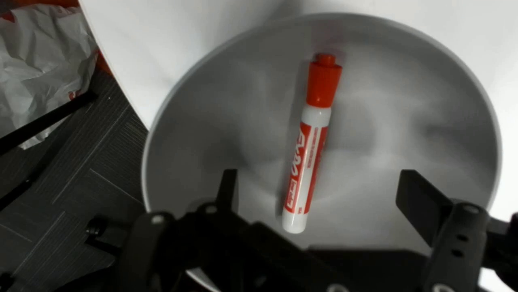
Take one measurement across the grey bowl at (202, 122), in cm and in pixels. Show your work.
Physical size ≈ 14.9 cm
Edges: (153, 122), (500, 139)
Size in pixels = sqrt((500 - 153)^2 + (139 - 122)^2) = 347 px
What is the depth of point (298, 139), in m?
0.174
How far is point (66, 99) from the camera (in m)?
0.836
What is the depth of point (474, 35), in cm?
17.3
